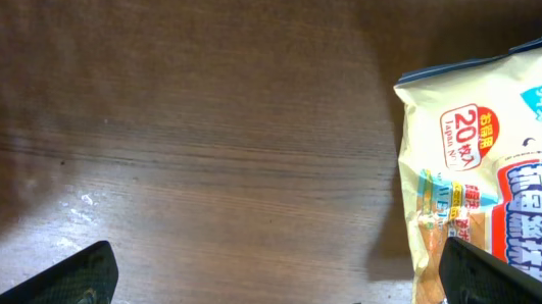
- Do you know how far the fingertips are from the snack bag seen at 502,159?
- The gap from the gripper tips to the snack bag seen at 502,159 is around 6.4 inches.
